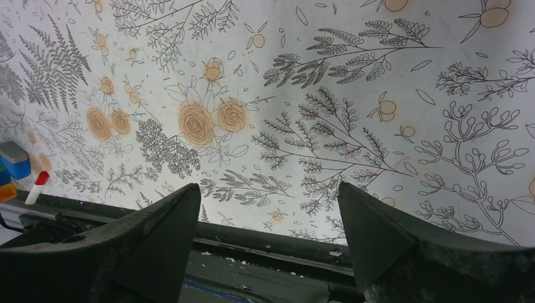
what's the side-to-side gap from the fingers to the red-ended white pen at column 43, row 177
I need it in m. left: 0.351 metres
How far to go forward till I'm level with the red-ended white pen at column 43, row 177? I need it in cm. 16.0 centimetres
